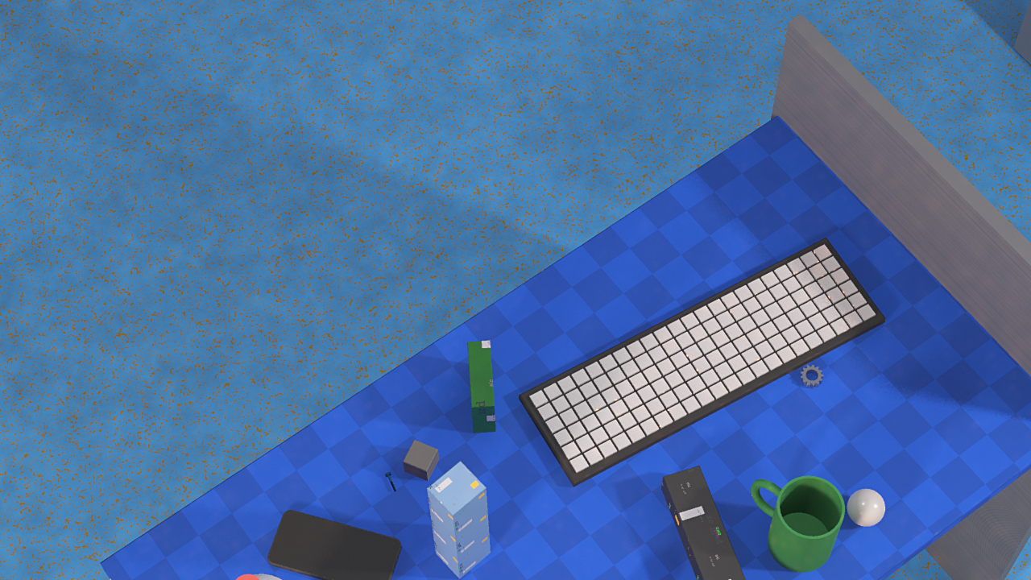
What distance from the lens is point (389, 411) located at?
2.352 metres

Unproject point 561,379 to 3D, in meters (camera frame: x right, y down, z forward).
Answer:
(0.055, 0.106, 2.350)

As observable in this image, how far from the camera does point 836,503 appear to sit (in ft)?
7.216

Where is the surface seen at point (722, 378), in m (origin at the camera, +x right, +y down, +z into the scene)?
(0.245, 0.104, 2.350)

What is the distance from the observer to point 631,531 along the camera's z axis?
227.6 centimetres

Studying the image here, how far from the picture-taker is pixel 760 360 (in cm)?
236.2

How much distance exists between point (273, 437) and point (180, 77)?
27.15 inches

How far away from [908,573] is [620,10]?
1093 mm

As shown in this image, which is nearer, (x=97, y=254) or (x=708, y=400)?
(x=708, y=400)

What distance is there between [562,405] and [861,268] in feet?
1.363

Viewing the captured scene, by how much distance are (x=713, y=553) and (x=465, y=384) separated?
0.365m

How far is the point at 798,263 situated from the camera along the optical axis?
2420 millimetres

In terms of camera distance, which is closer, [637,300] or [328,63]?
[637,300]

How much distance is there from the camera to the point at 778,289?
7.885ft

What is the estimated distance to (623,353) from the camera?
7.760 ft

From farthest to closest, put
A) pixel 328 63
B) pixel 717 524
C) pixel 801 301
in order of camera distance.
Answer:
pixel 328 63 → pixel 801 301 → pixel 717 524

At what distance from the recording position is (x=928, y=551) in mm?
2925
